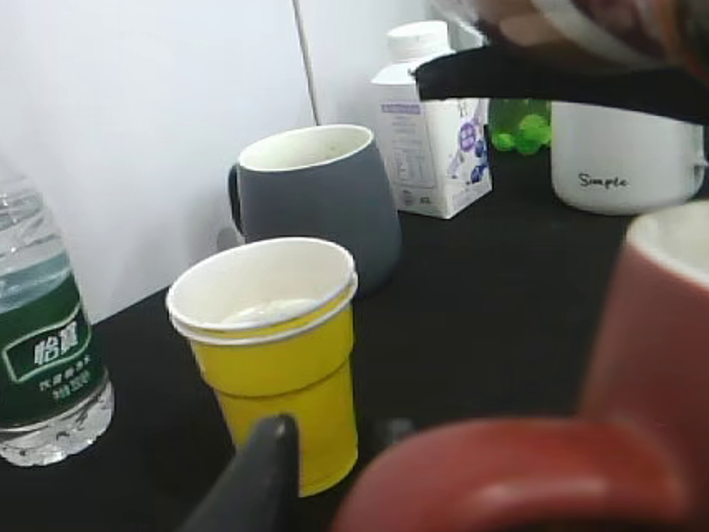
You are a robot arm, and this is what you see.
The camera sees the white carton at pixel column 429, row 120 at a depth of 0.53 m.
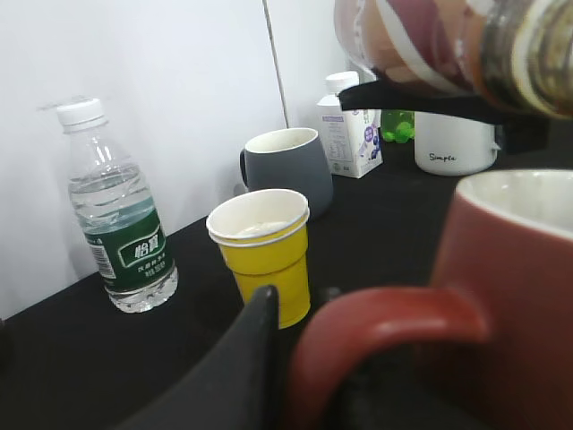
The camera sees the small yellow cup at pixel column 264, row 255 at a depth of 0.29 m.
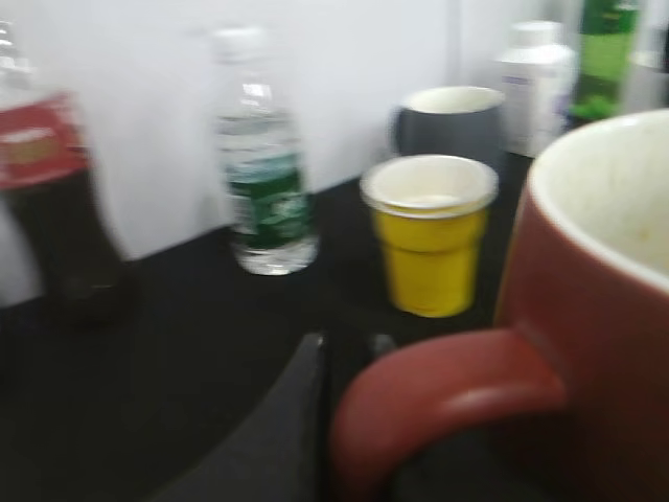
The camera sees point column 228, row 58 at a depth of 0.33 m.
